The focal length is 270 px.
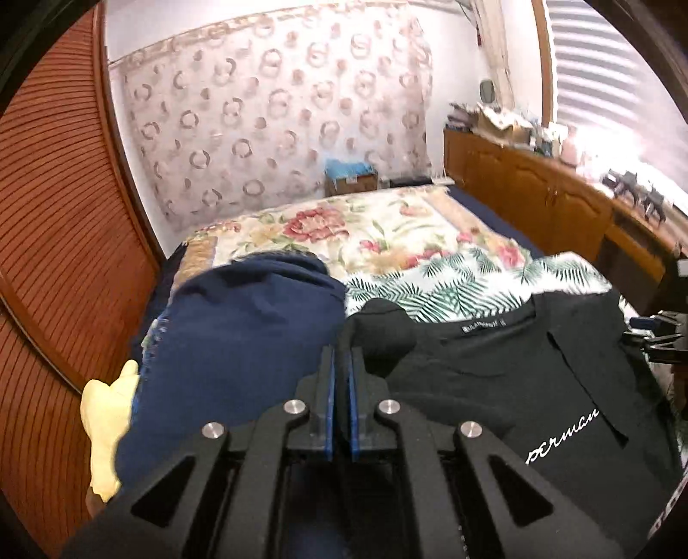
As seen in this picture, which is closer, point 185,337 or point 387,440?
point 387,440

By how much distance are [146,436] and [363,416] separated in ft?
0.362

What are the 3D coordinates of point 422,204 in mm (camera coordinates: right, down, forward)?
(389, -383, 1167)

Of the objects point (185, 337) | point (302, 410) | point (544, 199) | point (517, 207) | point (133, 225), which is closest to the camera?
point (302, 410)

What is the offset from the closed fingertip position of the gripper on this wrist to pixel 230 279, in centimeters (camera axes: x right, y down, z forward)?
(-9.0, -3.9, 7.1)

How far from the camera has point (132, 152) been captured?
131.9cm

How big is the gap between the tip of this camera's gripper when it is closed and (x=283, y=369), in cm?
3.8

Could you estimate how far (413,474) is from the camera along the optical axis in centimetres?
4.8

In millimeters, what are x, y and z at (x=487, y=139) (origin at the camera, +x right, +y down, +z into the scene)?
(1000, -995, 1393)

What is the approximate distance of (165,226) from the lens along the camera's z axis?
5.824 ft

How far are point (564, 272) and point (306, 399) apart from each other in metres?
0.447

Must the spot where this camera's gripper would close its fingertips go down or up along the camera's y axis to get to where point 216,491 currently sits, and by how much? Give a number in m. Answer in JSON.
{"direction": "down", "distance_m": 0.018}

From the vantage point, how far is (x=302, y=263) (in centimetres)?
22.7

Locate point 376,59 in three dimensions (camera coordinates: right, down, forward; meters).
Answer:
(0.257, -1.610, 1.356)

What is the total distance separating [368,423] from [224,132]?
6.477ft

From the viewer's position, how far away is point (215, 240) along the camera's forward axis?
105.1 cm

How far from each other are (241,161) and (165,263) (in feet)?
3.496

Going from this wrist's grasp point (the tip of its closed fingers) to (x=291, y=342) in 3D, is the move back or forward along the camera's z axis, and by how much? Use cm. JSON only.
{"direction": "forward", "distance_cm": 2.8}

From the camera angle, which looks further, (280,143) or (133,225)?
(280,143)

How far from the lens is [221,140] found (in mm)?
1517

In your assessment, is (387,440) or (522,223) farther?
(522,223)

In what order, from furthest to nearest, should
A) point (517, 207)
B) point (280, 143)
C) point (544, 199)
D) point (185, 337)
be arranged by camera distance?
point (280, 143) → point (517, 207) → point (544, 199) → point (185, 337)

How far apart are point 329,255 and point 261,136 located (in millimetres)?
1268

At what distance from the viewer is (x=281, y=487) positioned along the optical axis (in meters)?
0.047

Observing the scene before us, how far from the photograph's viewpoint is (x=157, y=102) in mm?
1175

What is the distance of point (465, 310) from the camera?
0.292 meters

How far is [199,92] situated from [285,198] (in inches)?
42.71
